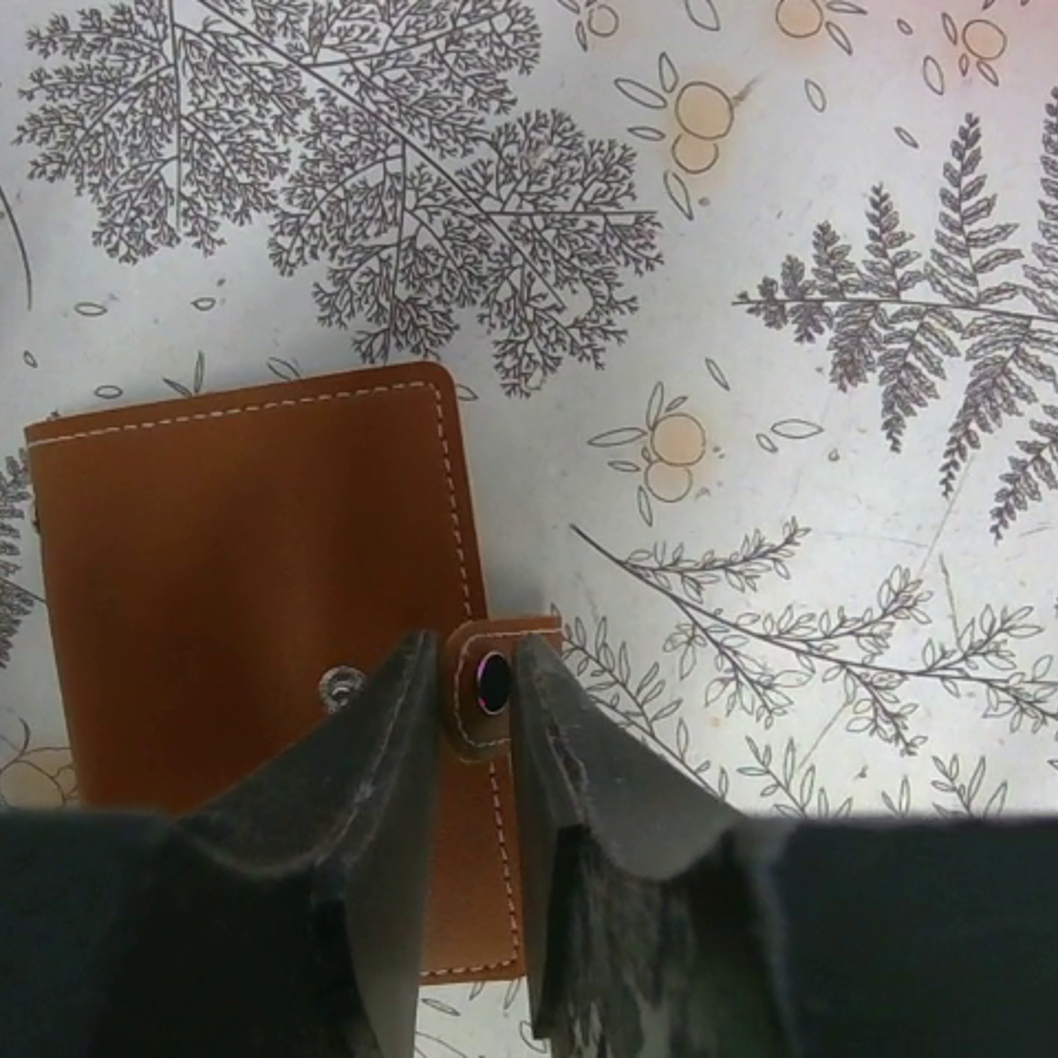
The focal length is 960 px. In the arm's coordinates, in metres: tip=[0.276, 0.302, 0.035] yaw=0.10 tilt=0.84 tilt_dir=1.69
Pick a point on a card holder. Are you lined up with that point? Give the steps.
Card holder: at (252, 594)
Spot straight below the gripper: (473, 657)
Error right in the picture ≈ -0.037 m
Error up in the picture ≈ 0.009 m
Picture right, in the arm's axes = (cos(yaw), sin(yaw)) = (cos(0.10), sin(0.10)) = (0.995, 0.100)
Picture up, in the arm's axes = (-sin(yaw), cos(yaw)) = (-0.100, 0.995)
Move = error right × picture right + error up × picture up = -0.037 × (0.995, 0.100) + 0.009 × (-0.100, 0.995) = (-0.038, 0.005) m
New position = tip + move = (0.276, 0.302) + (-0.038, 0.005) = (0.238, 0.307) m
Length of the move = √((-0.038)² + 0.005²) = 0.038 m
Lined up (within 0.02 m)? 0.038 ≥ 0.02, so no
